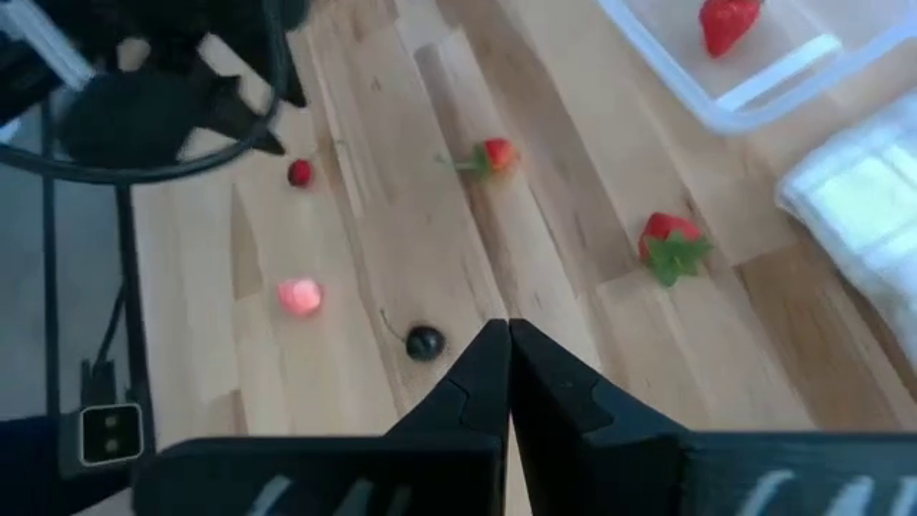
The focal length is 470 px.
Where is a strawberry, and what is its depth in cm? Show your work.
Pixel: (677, 245)
Edge pixels: (656, 276), (687, 221)
Size in pixels = √((687 - 656)² + (276 - 221)²) = 63 px
True size ≈ 3.4 cm
Depth = focal length · true size / size in pixels = 470 · 3.4 / 63 = 25.4 cm
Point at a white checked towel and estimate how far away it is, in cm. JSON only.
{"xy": [848, 191], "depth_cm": 21.9}
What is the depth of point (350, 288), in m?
0.347
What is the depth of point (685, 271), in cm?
26.3
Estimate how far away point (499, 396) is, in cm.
6.8
